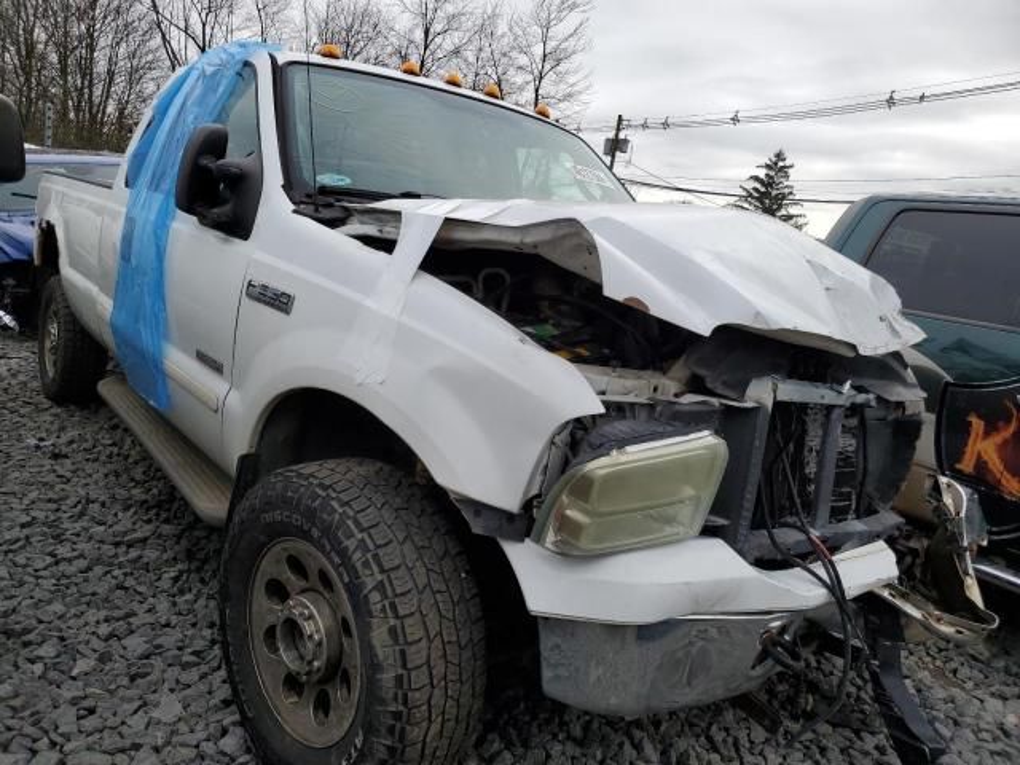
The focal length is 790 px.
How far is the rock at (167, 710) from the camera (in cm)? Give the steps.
Opposite edges: (178, 697), (159, 721)
Actual span ≈ 8.7 cm
Apparent span = sqrt((178 - 159)^2 + (721 - 697)^2) = 31 px
Depth = focal length * actual span / apparent span = 790 * 8.7 / 31 = 221.7 cm
